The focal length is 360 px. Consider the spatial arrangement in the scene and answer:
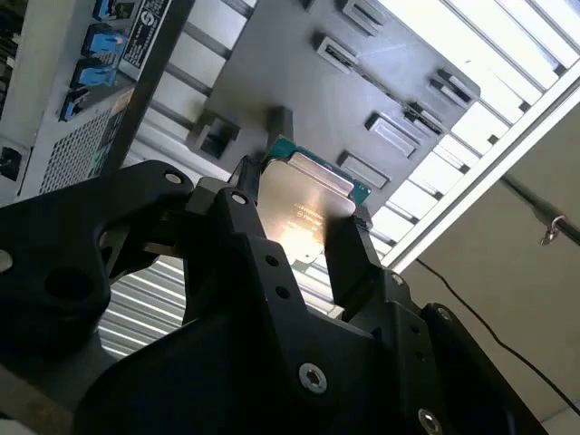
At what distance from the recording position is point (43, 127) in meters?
0.19

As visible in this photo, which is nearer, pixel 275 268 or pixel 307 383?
pixel 307 383

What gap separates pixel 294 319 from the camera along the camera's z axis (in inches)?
2.86

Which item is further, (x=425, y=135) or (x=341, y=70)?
(x=425, y=135)

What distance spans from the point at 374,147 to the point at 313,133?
0.214 ft

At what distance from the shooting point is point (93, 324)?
62mm

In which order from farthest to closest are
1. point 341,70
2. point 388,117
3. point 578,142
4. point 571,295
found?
1. point 571,295
2. point 578,142
3. point 388,117
4. point 341,70

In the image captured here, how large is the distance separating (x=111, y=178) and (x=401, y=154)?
0.33 metres

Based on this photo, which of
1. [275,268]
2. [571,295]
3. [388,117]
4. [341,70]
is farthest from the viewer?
[571,295]

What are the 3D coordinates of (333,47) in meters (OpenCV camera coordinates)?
(0.036, -0.140, 0.295)

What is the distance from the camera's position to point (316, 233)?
148 millimetres

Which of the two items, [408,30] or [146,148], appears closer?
[408,30]

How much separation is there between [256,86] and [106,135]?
5.54 inches

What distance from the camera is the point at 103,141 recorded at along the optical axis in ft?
1.03

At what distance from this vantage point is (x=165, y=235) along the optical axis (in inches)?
3.98

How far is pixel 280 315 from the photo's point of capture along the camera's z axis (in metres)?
0.07

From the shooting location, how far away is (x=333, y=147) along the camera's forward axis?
1.203 ft

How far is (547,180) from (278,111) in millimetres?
1379

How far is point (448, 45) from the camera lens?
0.33 meters

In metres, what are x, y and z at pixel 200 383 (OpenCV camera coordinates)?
(-0.015, 0.029, 0.062)

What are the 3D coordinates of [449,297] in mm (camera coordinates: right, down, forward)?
(727, 366, 1614)

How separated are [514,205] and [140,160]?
141.6 centimetres

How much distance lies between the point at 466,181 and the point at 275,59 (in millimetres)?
246
